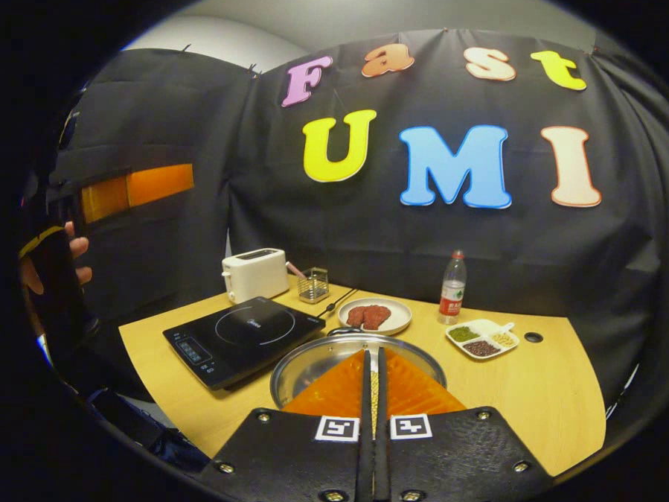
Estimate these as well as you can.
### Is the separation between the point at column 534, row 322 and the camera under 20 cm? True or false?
false

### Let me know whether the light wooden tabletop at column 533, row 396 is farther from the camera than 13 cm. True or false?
true

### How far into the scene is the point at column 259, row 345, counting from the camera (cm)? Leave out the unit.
42.9

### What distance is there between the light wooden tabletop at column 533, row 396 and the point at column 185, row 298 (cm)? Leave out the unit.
145.6

